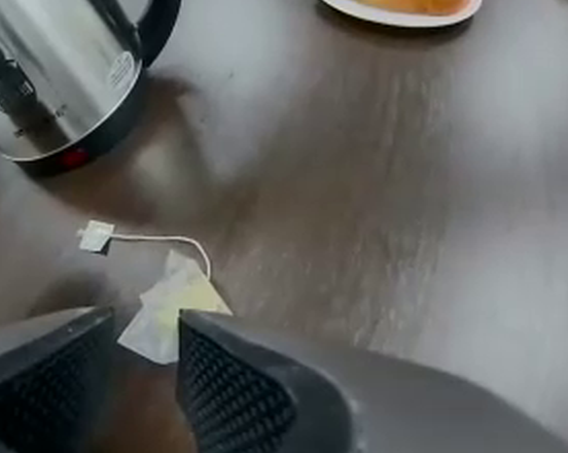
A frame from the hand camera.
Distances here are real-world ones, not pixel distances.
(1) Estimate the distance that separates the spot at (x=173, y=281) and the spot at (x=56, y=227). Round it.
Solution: 4 inches
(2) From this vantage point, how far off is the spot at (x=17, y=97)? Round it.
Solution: 5 inches
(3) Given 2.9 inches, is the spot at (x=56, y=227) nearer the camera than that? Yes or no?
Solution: no
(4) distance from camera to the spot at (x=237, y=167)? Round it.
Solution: 8 inches
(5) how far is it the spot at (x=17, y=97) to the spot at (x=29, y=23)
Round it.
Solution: 2 inches
